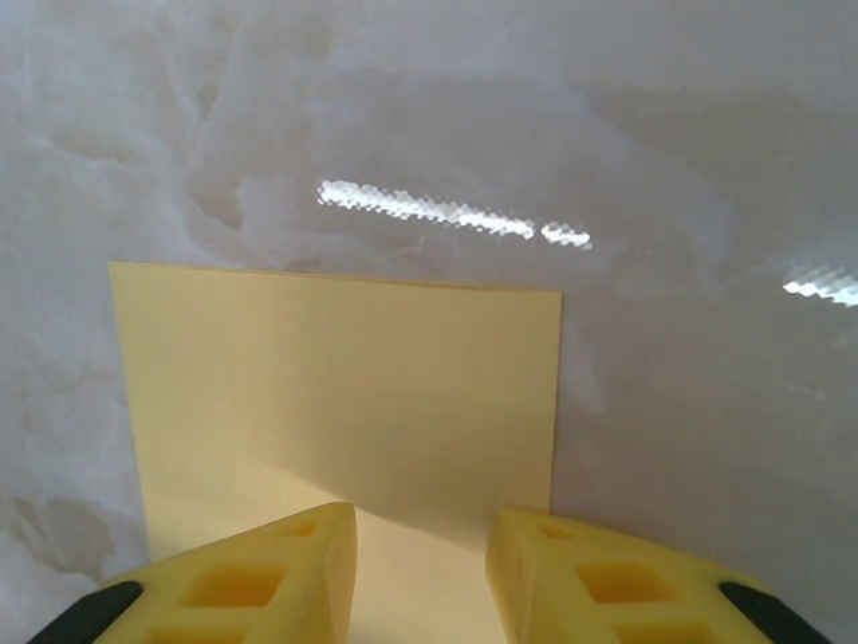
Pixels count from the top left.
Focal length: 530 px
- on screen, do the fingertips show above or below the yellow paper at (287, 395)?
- Below
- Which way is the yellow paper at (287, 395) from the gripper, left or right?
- Left
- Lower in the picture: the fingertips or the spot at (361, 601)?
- The spot at (361, 601)
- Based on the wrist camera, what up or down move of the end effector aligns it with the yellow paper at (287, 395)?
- Up: 1.6 centimeters
